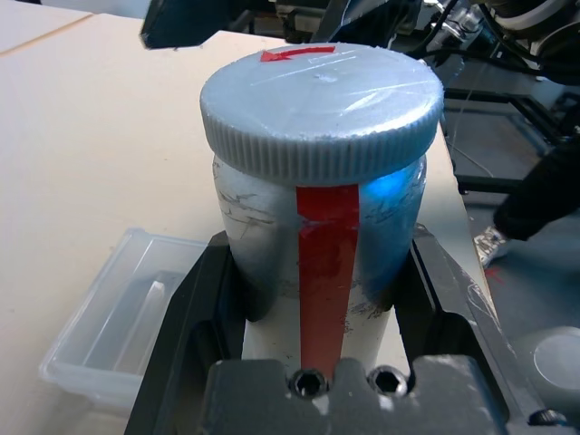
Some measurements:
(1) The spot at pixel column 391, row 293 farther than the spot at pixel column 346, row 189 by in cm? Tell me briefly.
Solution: It's 3.1 cm deeper.
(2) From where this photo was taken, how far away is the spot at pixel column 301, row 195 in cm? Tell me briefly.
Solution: Close to 6.9 cm.
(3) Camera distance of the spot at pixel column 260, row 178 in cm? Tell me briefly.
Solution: About 7.0 cm from the camera.
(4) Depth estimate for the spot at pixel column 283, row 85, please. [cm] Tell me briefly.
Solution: Looks like 7.7 cm.
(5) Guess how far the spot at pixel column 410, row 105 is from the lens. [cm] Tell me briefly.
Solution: About 6.8 cm from the camera.
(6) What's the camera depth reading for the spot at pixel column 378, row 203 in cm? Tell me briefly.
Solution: Looks like 7.3 cm.
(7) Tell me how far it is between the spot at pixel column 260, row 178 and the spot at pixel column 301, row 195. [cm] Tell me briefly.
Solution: Looks like 0.9 cm.
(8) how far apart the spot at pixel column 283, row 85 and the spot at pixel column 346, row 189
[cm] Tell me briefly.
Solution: I'd say 2.7 cm.
